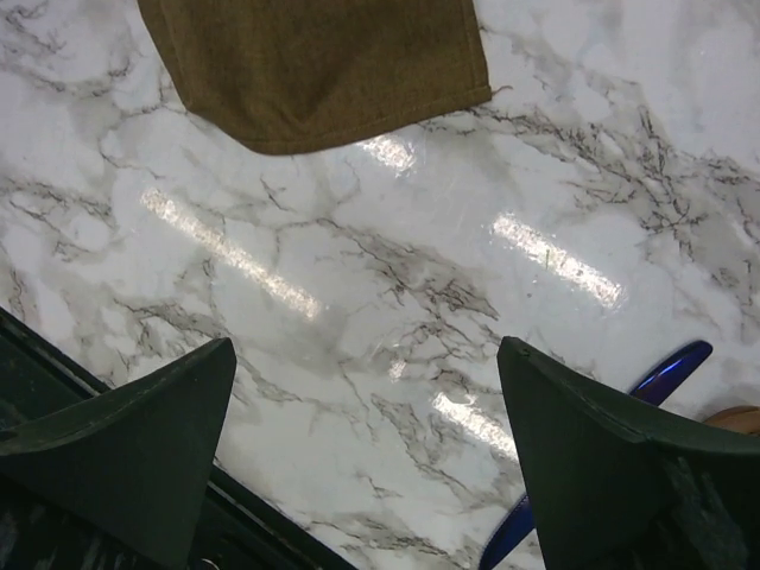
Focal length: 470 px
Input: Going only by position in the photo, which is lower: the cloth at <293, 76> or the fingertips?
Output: The fingertips
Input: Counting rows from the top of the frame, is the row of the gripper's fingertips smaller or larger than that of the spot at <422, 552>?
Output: Smaller
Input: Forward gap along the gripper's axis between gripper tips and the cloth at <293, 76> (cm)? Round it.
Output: Roughly 22 cm
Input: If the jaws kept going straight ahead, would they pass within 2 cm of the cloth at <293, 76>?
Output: No
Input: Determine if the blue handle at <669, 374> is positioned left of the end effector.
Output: No
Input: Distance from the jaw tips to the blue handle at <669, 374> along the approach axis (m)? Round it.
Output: Roughly 0.06 m
